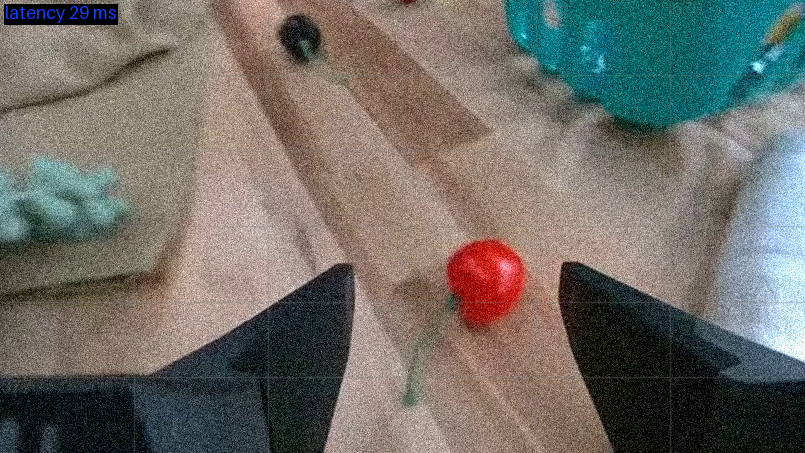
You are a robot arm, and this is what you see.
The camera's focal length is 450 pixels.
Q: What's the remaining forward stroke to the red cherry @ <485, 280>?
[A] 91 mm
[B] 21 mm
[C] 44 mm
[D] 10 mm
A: B
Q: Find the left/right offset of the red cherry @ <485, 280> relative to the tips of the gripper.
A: Right 9 mm.
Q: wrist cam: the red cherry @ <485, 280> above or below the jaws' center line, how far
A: Down 12 mm.
